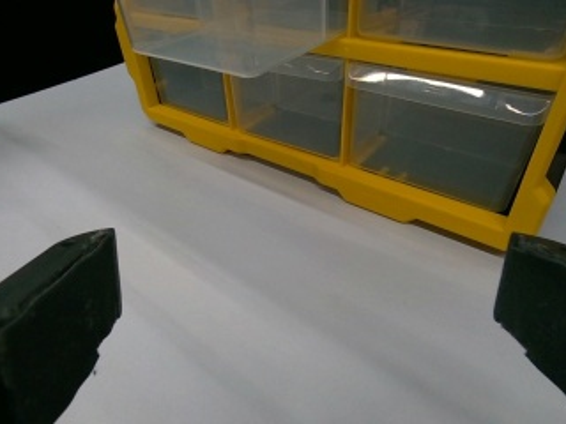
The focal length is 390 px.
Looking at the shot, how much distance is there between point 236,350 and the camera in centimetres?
20.7

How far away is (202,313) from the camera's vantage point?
0.228 metres

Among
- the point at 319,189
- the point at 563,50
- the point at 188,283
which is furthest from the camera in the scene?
the point at 319,189

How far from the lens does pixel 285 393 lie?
18.8cm

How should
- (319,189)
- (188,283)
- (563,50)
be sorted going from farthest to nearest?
(319,189), (188,283), (563,50)

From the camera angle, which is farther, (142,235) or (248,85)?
(248,85)

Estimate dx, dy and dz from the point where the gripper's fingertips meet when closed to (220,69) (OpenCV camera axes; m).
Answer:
(-0.038, -0.083, 0.091)

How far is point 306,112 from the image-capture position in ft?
1.005

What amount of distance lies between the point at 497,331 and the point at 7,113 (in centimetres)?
59.3

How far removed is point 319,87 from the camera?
288mm

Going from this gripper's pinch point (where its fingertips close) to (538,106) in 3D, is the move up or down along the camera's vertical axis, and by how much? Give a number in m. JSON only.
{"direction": "up", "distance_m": 0.060}

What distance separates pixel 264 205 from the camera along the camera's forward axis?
0.309 metres

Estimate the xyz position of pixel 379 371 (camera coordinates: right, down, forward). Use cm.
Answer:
(4.8, 8.0, 19.4)

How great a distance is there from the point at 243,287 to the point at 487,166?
16.9cm

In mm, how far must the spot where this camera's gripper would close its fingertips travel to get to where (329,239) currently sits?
164

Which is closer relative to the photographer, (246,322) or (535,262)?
(535,262)

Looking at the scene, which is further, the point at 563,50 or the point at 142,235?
the point at 142,235

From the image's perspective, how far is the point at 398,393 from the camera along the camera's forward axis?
185 mm

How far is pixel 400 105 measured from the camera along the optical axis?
0.842ft

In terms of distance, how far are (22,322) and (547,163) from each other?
0.795ft

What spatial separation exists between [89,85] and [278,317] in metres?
0.519

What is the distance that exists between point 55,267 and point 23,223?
0.293m

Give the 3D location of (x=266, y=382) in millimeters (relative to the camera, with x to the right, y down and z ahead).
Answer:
(-9, 86, 192)

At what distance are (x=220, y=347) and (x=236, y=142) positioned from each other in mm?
205

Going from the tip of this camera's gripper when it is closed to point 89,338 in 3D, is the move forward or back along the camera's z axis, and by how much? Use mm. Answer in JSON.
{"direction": "back", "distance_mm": 37}

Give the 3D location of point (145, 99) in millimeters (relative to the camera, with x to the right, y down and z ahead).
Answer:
(-152, -124, 419)

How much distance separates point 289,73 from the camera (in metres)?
0.278
